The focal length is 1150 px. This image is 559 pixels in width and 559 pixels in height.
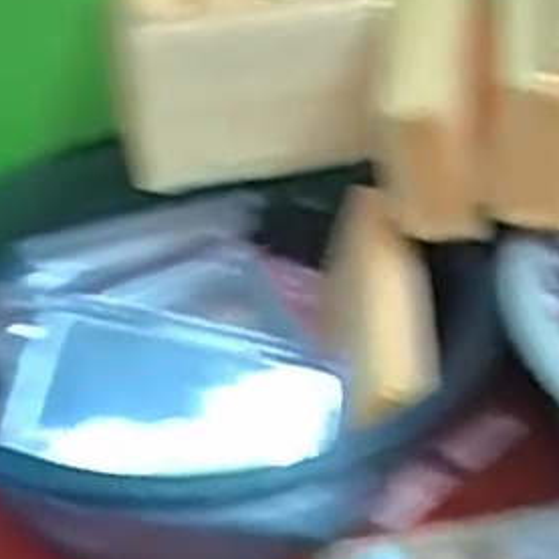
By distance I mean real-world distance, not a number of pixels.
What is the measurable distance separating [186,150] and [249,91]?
4.2cm

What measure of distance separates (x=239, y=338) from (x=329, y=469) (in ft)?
0.40

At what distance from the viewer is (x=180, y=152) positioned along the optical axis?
0.55m

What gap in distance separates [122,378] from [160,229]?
0.07 meters

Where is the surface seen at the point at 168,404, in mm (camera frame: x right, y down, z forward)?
(-55, 62, 571)

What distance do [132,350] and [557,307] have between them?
0.639ft

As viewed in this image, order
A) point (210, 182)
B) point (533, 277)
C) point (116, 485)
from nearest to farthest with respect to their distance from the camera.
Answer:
point (116, 485) → point (533, 277) → point (210, 182)

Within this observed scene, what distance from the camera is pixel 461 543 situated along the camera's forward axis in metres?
0.50

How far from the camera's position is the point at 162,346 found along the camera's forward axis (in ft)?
1.75

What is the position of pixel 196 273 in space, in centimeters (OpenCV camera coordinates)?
(-4.2, -0.3, 58.2)

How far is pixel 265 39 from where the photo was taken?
1.747 feet

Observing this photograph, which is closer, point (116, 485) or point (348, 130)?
point (116, 485)

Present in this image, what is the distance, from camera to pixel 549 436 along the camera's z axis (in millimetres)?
552

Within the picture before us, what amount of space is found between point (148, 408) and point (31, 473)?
14.7cm

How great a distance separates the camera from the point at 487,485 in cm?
55.6

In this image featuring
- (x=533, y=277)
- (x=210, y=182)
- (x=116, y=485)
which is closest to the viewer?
(x=116, y=485)

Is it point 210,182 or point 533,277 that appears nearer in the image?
point 533,277

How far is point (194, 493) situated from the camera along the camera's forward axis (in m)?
0.42

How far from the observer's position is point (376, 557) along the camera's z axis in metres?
0.49

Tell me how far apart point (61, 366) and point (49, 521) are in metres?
0.08

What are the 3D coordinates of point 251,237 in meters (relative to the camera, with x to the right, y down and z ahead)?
(-0.014, -0.021, 0.578)

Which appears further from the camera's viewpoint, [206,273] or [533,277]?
[206,273]

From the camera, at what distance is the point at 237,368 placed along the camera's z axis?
0.55 meters
